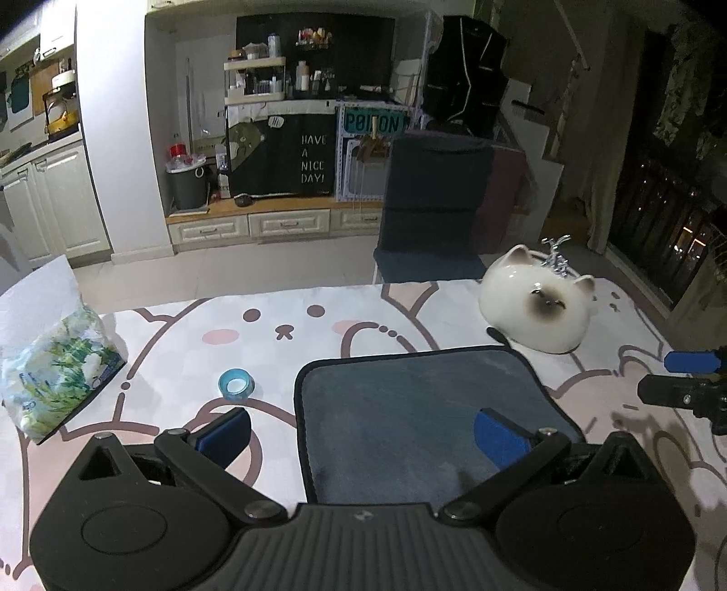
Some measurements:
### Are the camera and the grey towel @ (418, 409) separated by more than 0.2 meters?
yes

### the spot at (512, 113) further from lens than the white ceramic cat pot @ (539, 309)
yes

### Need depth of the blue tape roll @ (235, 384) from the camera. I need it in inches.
14.3 inches

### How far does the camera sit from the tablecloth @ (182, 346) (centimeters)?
39.7 centimeters

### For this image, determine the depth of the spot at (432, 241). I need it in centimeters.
121.5 centimeters

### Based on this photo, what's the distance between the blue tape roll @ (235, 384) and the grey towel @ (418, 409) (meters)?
0.205 meters

